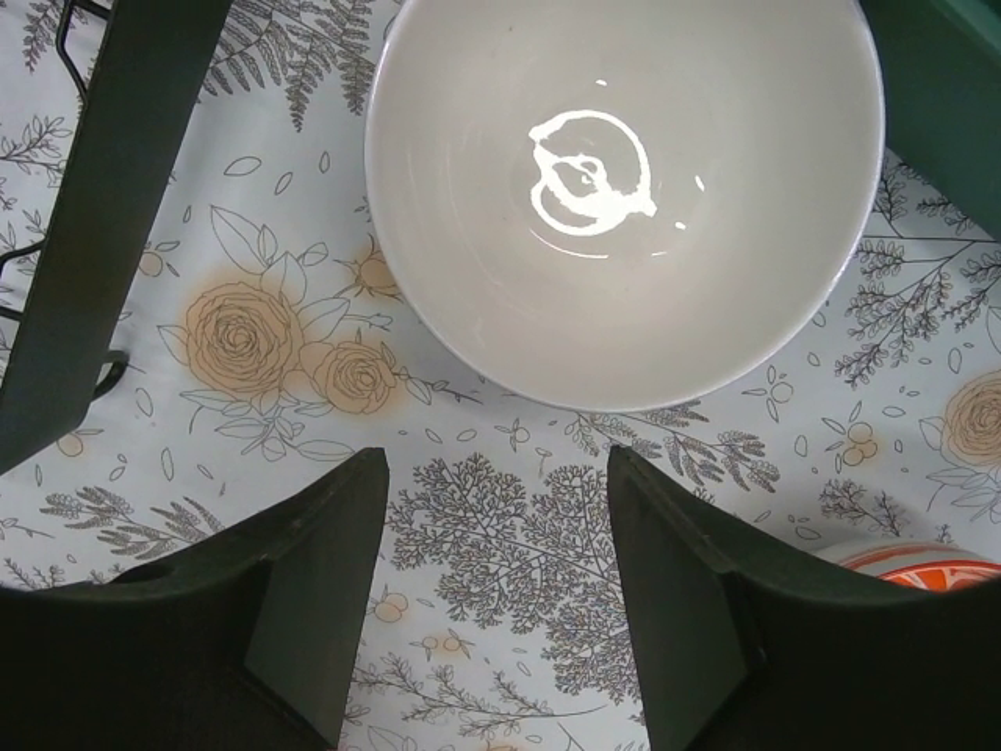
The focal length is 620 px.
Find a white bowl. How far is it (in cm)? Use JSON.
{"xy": [623, 188], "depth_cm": 19.2}
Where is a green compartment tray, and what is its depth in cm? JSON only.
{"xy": [940, 46], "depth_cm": 12.8}
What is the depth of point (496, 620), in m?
0.25
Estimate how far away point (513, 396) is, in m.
0.22
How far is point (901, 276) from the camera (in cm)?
21.3
